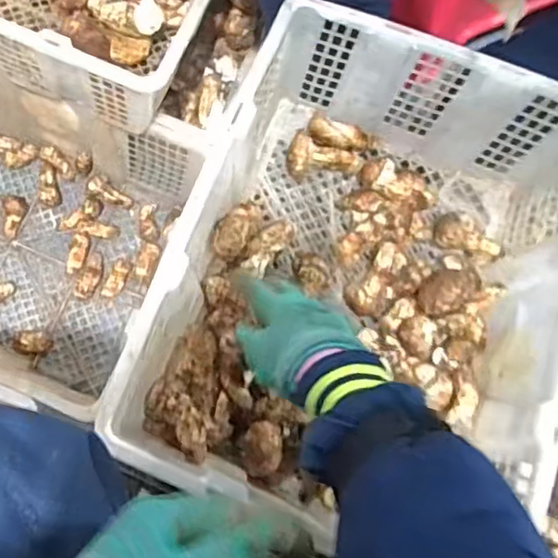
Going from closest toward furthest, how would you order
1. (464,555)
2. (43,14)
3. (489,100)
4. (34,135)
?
1. (464,555)
2. (489,100)
3. (43,14)
4. (34,135)

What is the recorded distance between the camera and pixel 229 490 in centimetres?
50.9

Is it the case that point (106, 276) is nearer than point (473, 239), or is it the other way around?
point (473, 239)

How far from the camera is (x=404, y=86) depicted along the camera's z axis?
2.275 feet

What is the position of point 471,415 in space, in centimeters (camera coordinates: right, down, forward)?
(17.6, 12.5, 63.4)

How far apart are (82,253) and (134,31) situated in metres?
0.300

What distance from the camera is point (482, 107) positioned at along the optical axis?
68.0 centimetres

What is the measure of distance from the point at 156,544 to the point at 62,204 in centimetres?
62.5

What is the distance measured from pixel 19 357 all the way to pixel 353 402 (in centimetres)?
54.7

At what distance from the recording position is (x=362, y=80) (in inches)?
27.32

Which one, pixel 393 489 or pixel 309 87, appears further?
pixel 309 87

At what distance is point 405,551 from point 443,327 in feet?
1.091

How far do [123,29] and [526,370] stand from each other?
1.821 feet

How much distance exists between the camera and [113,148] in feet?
2.605

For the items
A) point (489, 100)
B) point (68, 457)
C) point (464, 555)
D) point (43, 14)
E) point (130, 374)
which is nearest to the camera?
point (464, 555)

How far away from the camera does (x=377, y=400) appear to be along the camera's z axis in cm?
41.2

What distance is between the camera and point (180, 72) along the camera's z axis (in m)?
0.838

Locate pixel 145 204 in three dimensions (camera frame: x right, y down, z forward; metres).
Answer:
(-0.190, -0.107, 0.870)

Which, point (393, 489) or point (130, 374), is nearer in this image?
point (393, 489)

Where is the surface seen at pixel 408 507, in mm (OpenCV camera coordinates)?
(68, 122, 367)

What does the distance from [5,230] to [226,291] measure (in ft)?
1.212

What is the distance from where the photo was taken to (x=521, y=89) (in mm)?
651

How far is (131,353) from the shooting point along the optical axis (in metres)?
0.520
